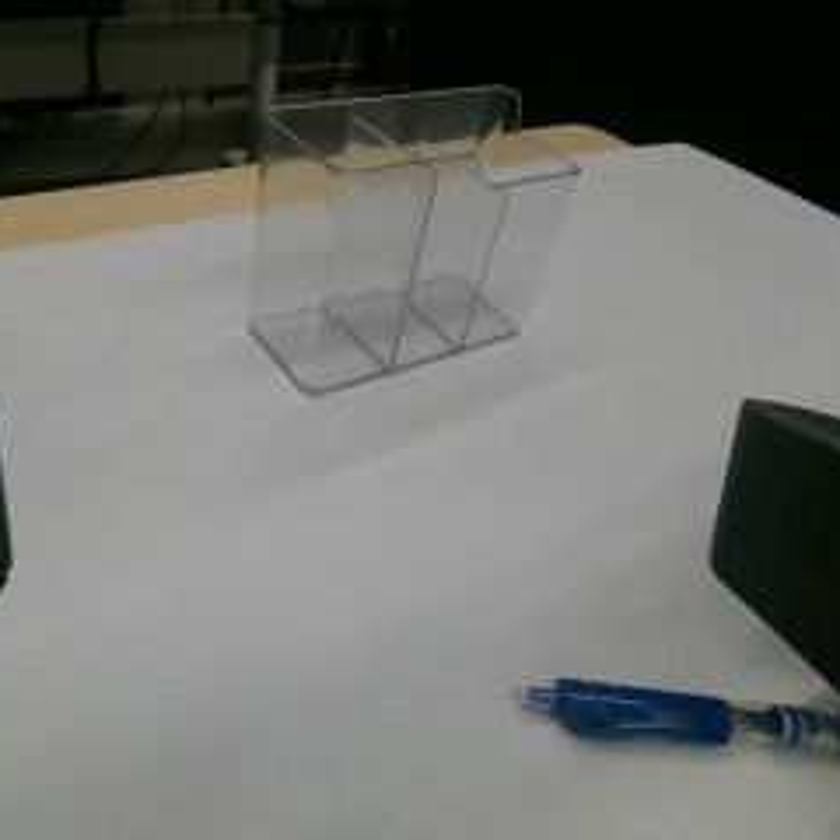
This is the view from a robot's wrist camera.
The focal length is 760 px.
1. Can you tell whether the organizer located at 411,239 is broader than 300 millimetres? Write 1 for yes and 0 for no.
0
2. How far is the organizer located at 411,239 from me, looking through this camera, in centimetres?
29.5 centimetres, roughly.
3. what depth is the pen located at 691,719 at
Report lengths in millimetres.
The pen located at 691,719 sits about 224 millimetres away.
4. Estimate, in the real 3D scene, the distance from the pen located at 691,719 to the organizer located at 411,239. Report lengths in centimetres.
The distance is about 18.9 centimetres.
